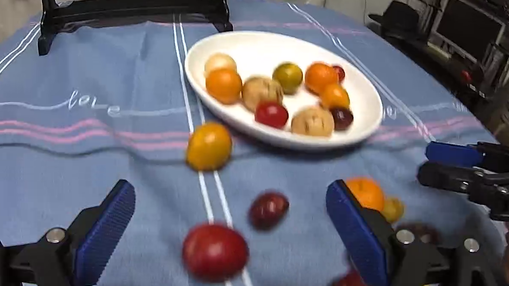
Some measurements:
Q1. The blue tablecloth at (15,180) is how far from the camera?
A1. 17.2cm

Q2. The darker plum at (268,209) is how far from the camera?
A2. 18.0cm

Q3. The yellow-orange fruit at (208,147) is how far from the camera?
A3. 21.7cm

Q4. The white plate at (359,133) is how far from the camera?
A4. 24.4cm

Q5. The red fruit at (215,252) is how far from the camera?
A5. 13.7cm

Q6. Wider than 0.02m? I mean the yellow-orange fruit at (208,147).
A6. yes

